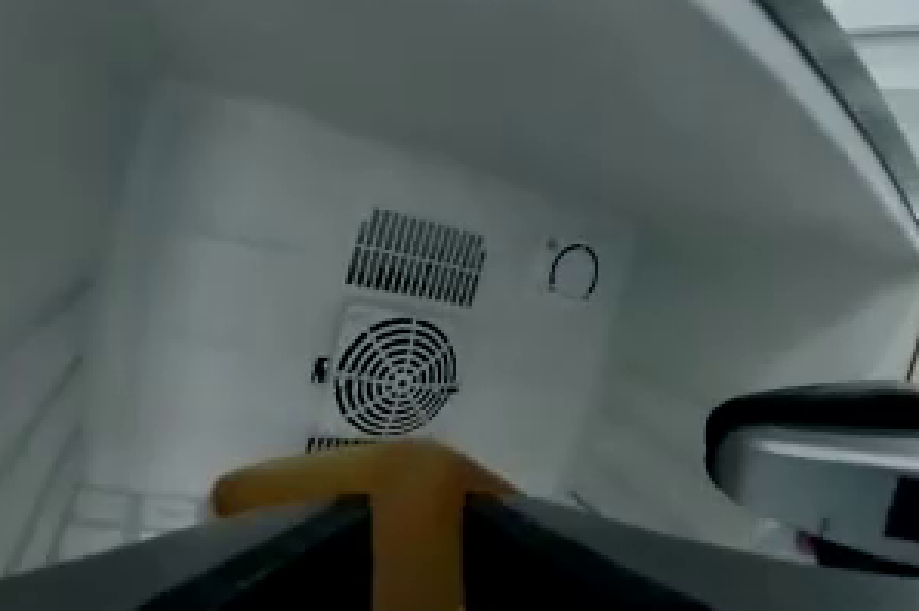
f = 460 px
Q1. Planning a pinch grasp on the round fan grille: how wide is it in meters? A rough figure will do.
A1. 0.08

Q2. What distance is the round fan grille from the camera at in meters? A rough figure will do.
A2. 0.28

